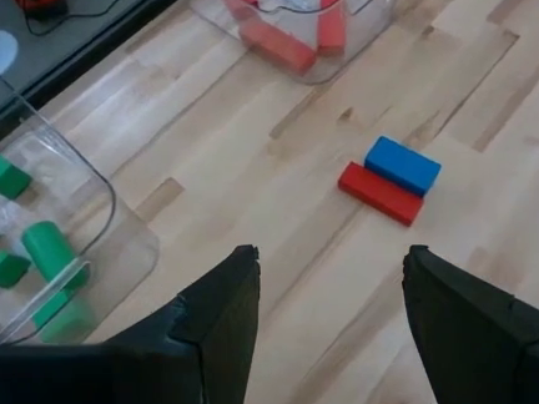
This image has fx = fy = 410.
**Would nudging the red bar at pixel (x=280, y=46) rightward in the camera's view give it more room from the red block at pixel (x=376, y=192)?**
no

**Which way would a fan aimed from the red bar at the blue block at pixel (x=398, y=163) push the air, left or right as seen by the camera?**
right

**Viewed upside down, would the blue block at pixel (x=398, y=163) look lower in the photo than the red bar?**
no

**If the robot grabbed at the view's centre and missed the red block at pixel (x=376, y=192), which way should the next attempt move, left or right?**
right

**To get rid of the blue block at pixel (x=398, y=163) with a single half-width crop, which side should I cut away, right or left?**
right

